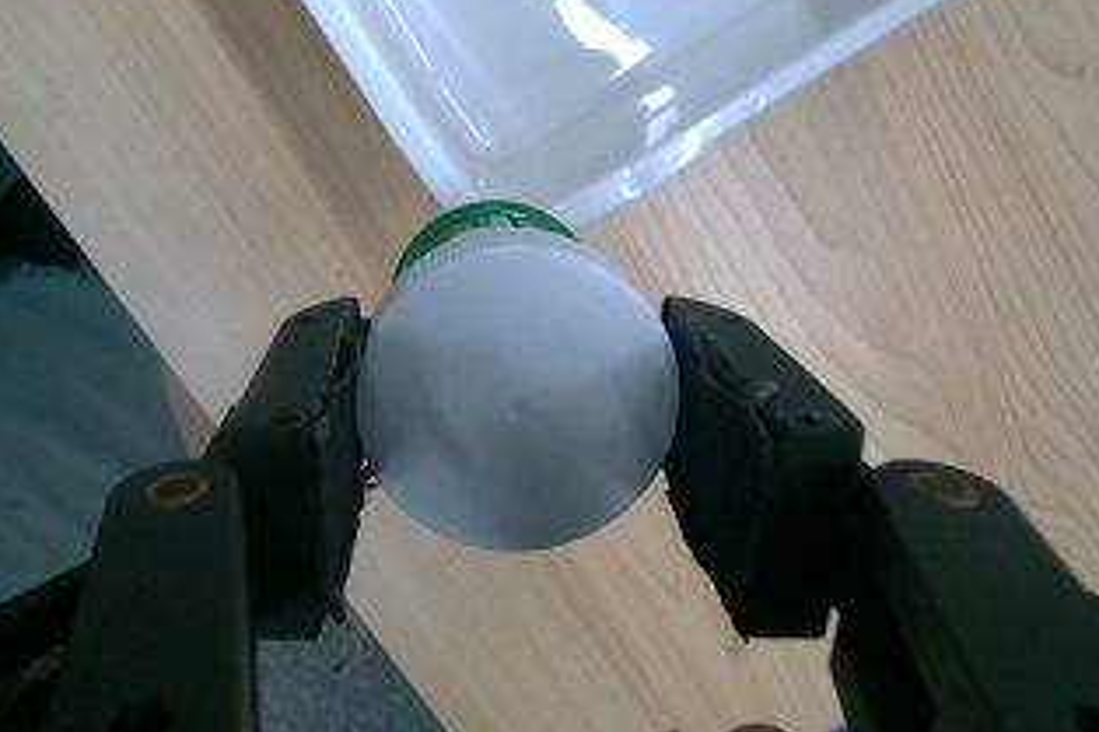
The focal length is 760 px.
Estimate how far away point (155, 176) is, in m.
0.285
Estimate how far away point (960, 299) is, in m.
0.298
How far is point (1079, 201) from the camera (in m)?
0.288
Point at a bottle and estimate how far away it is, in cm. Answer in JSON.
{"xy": [519, 366], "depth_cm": 9.0}
